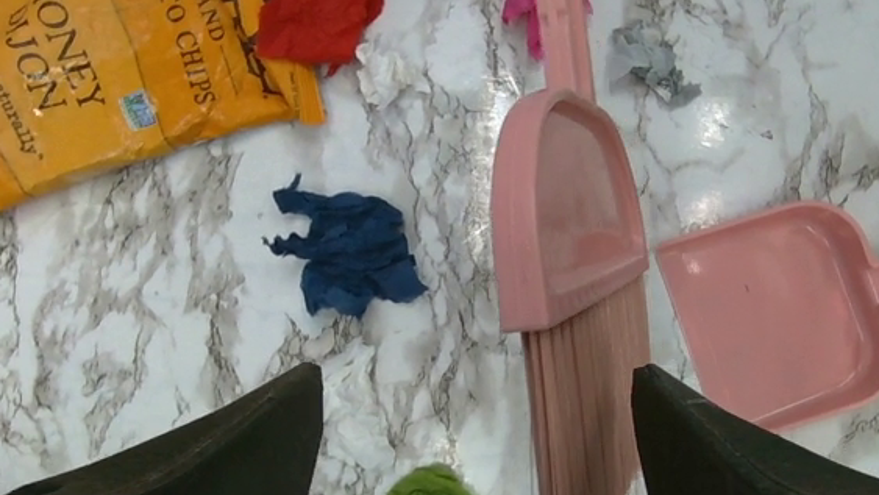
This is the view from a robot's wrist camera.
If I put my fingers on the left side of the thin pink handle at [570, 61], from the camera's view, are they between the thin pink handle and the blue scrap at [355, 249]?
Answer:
yes
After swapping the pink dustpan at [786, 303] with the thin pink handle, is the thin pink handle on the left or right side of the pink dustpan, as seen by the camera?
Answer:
right
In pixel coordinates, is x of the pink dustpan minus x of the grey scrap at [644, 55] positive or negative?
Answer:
positive
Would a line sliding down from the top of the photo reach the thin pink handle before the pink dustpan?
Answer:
yes
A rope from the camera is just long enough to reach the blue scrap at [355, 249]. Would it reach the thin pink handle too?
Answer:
yes
